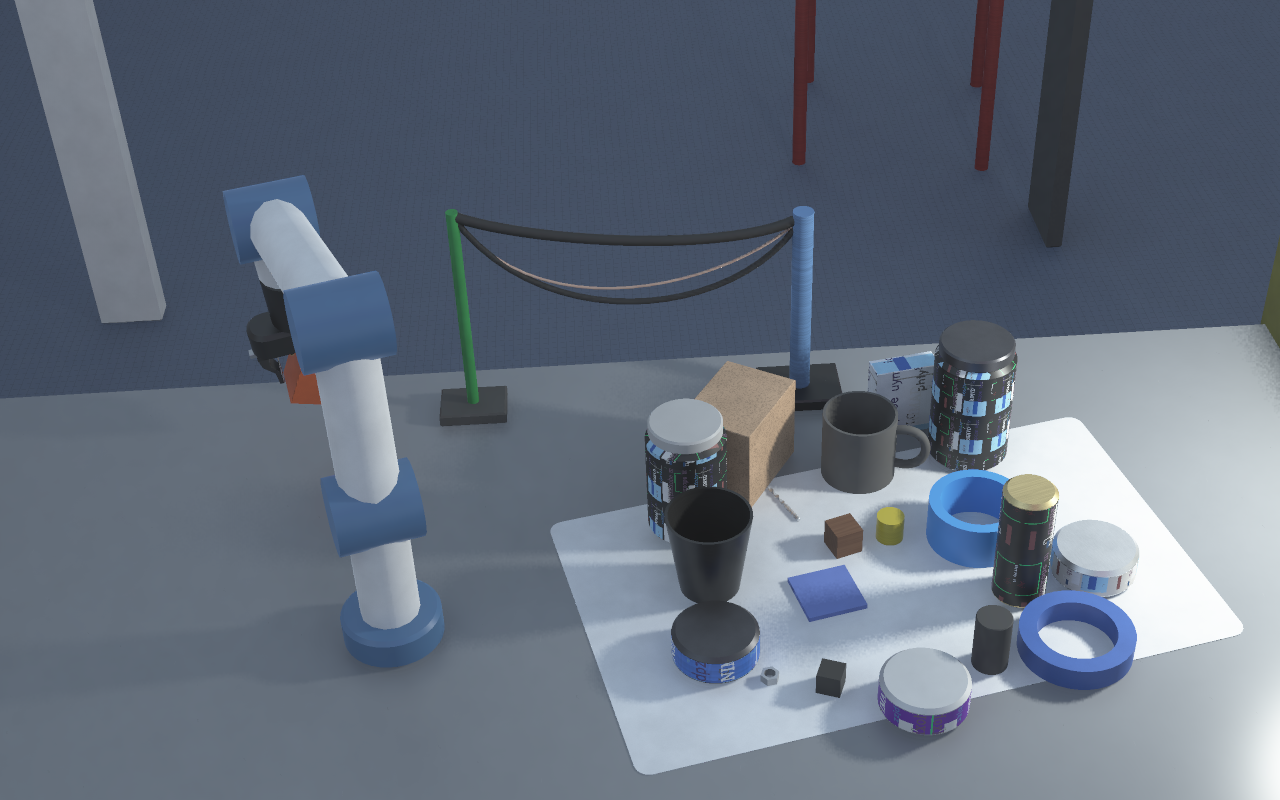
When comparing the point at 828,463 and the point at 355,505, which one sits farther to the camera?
the point at 828,463

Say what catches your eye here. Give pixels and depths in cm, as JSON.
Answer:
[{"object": "mug", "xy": [868, 453], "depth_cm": 182.6}, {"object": "can", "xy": [715, 642], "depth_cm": 164.0}]

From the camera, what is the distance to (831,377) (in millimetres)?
2005

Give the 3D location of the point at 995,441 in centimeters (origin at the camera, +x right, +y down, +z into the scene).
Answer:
(38.1, 4.4, 185.5)

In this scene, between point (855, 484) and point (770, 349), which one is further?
point (770, 349)

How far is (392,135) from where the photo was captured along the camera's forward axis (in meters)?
3.82

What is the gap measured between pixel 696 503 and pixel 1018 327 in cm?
156.2

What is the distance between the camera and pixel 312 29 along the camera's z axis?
427.7cm

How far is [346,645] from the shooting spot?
169.1 centimetres

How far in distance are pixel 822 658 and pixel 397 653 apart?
406mm

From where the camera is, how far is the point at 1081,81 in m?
3.14

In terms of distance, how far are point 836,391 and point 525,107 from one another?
2086 millimetres

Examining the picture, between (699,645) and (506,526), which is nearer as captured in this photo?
(699,645)

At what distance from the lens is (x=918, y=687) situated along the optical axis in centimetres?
158.4

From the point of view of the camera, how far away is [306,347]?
1468 millimetres

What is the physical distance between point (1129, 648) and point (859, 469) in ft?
1.14

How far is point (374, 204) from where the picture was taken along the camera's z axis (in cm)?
358.3

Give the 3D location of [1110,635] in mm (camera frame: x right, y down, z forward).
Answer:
(454, 227, 1671)
